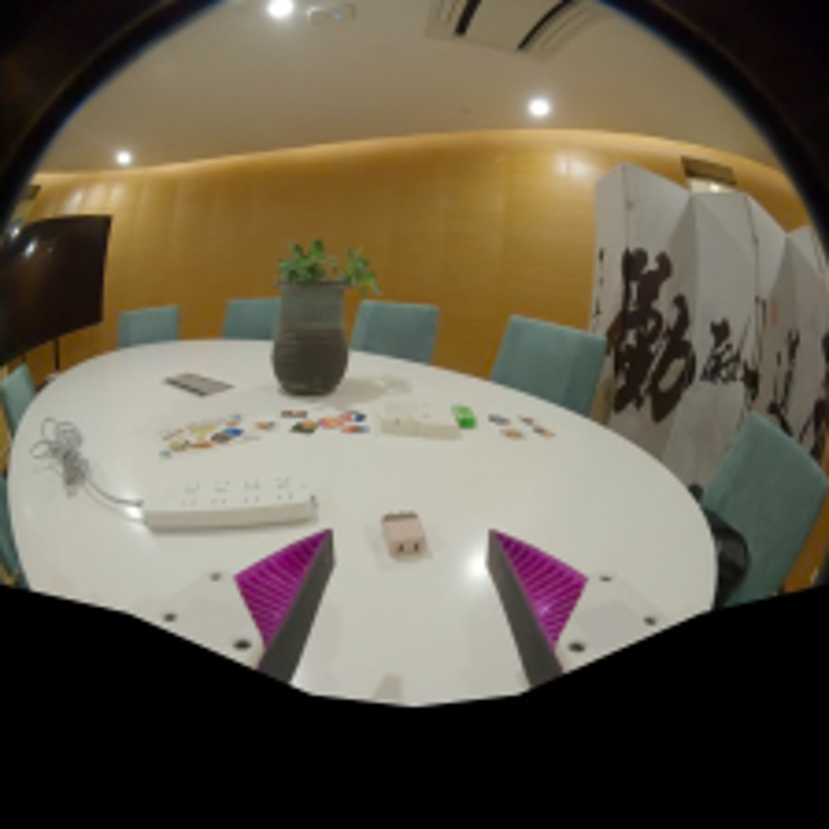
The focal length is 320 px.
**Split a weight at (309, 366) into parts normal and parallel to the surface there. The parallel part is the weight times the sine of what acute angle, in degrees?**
approx. 89°

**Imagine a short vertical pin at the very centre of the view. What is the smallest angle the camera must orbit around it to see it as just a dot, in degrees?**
approx. 69°

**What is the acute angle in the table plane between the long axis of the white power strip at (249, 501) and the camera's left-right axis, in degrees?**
approx. 24°

